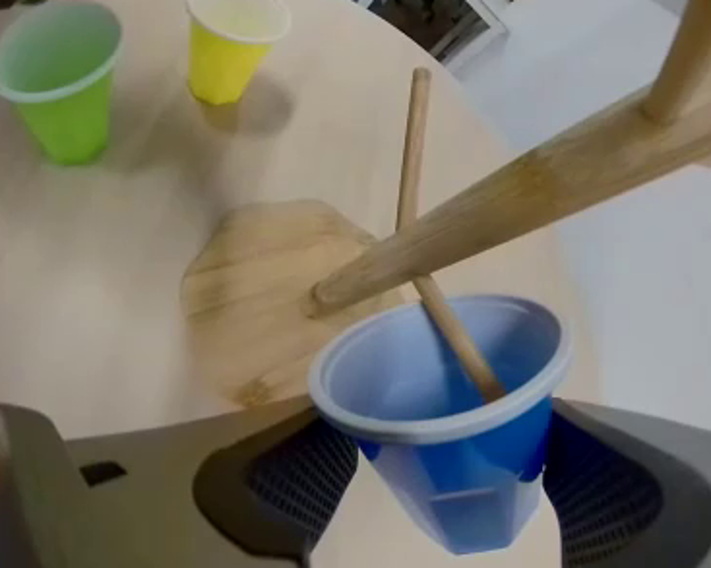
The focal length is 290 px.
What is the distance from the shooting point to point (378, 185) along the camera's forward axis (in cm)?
28.0

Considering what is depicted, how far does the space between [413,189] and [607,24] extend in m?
1.446

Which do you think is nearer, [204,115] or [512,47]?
[204,115]

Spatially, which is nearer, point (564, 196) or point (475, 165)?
point (564, 196)

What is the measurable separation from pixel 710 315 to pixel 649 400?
195mm

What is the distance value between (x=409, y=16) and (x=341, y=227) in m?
2.651

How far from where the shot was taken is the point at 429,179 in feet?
1.055

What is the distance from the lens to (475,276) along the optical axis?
32.0cm

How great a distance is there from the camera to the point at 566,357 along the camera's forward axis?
66 mm

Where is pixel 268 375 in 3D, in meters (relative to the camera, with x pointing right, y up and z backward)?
(-0.056, -0.057, -0.188)

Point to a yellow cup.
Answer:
[235, 37]

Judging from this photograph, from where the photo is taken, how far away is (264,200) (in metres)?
0.221

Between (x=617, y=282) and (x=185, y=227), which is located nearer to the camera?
(x=185, y=227)

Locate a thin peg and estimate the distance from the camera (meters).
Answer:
(448, 316), 0.110 meters

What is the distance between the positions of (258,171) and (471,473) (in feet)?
0.760

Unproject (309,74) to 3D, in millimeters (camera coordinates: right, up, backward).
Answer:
(-60, 211, -267)

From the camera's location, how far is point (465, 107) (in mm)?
419

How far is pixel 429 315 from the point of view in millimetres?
117

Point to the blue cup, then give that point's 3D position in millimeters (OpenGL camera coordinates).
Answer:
(456, 425), at (20, -31, -57)

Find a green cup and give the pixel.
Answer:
(66, 80)

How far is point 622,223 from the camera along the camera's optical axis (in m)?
0.469
